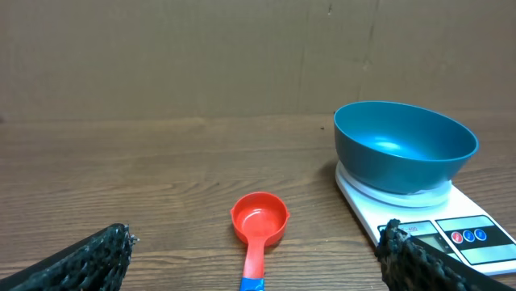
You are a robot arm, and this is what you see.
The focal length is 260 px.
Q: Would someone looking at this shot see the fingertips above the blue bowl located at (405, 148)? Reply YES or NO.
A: NO.
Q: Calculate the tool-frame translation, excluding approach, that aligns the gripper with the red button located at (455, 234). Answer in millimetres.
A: Right by 220 millimeters / down by 143 millimeters.
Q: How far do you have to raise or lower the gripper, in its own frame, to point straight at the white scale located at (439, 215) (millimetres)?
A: Down by 138 millimeters.
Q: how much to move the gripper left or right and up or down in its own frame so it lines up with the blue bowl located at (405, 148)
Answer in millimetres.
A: Right by 224 millimeters / down by 105 millimeters.
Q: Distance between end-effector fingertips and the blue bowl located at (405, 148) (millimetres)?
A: 376 millimeters.
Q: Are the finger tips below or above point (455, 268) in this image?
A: Above.
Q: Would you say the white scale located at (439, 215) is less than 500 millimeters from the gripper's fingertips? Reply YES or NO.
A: YES.
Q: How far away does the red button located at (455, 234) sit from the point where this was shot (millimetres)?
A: 288 millimeters.
